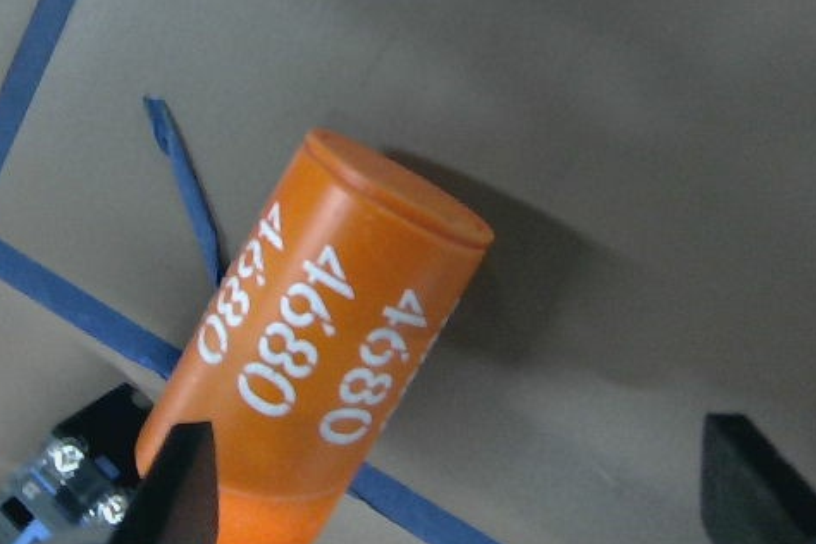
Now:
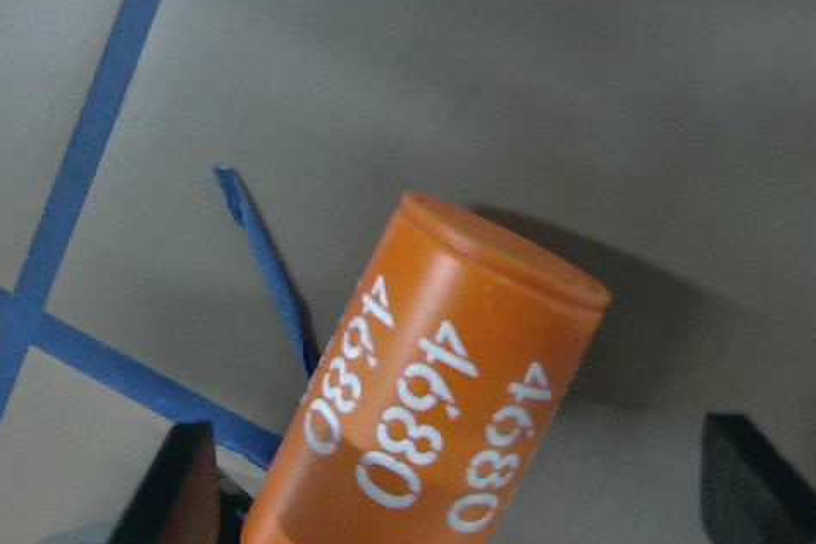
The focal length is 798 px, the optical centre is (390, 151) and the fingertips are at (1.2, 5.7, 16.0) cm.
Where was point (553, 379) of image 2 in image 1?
[428, 308]
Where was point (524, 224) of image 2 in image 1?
[429, 169]
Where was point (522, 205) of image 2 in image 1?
[430, 151]
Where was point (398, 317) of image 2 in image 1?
[287, 241]
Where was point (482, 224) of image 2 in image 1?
[385, 164]
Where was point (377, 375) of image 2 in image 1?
[264, 293]
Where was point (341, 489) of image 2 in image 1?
[224, 396]
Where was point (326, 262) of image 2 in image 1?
[244, 193]
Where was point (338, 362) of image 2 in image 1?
[233, 281]
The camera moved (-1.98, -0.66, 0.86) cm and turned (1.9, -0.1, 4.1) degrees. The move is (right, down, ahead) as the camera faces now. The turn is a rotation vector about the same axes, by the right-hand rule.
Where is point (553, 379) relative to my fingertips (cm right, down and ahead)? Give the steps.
Match in image 1: (428, 308)
Lens distortion: small
Without the rotation = (428, 308) rotated by (-1.9, 0.1, -4.1) degrees = (442, 332)
Shift in x = 442 − 553 = -111 px
Pixels from centre = 442 − 390 = 52 px
Depth = (focal length × move right − pixels from centre × move ahead) / shift = (798 × (-1.98) − 52 × 0.86) / (-111) = (-1580.04 − 44.72) / (-111) = -1624.76 / (-111) = 14.6 cm
Right of the camera = (x − centre x) × depth / focal length = (553 − 390) × 14.6 / 798 = 3.0 cm
Down from the camera = (y − centre y) × depth / focal length = (379 − 151) × 14.6 / 798 = 4.2 cm
From the fingertips = (right, down, depth) − fingertips = (3.0, 4.2, 14.6) − (1.2, 5.7, 16.0) = (1.8, -1.5, -1.4) cm
Between the fingers? maybe
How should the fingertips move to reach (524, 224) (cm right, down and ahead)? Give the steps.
Match in image 1: (429, 169)
Lens distortion: small
Without the rotation = (429, 169) rotated by (-1.9, 0.1, -4.1) degrees = (433, 193)
Shift in x = 433 − 524 = -91 px
Pixels from centre = 433 − 390 = 43 px
Depth = (focal length × move right − pixels from centre × move ahead) / shift = (798 × (-1.98) − 43 × 0.86) / (-91) = (-1580.04 − 36.98) / (-91) = -1617.02 / (-91) = 17.8 cm
Right of the camera = (x − centre x) × depth / focal length = (524 − 390) × 17.8 / 798 = 3.0 cm
Down from the camera = (y − centre y) × depth / focal length = (224 − 151) × 17.8 / 798 = 1.6 cm
From the fingertips = (right, down, depth) − fingertips = (3.0, 1.6, 17.8) − (1.2, 5.7, 16.0) = (1.8, -4.1, 1.8) cm
Between the fingers? no
